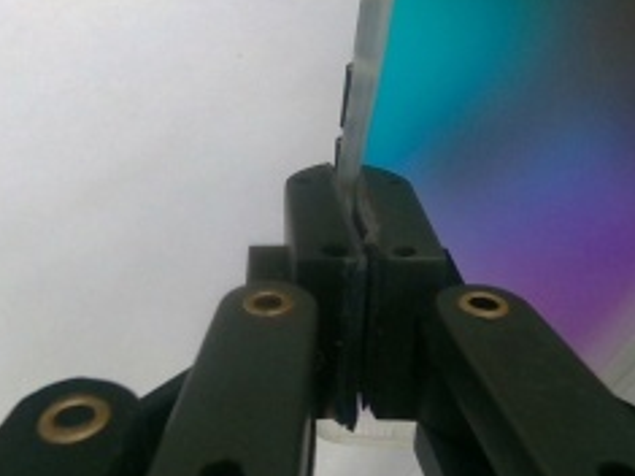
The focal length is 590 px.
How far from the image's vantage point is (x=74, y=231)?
28.5 cm

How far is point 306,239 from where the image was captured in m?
0.092

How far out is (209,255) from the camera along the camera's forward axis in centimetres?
29.3

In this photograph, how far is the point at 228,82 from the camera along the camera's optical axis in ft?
1.214

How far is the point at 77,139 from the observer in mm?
318

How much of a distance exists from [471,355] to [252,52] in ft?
1.168

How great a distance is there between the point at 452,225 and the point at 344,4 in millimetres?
354

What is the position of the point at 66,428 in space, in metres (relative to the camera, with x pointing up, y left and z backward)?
(-0.020, 0.027, -0.060)

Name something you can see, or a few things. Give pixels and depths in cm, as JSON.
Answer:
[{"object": "phone case", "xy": [598, 147], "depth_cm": 12.6}]

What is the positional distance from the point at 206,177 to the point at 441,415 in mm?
260

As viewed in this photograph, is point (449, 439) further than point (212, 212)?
No

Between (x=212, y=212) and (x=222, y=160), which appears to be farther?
(x=222, y=160)

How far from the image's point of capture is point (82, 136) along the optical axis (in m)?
0.321

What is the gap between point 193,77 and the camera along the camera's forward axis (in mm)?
366

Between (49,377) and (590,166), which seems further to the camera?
(49,377)

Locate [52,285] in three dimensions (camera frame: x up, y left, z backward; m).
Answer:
(-0.022, 0.122, -0.265)

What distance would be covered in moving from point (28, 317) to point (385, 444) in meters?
0.168

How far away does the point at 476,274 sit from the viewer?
14.8 centimetres
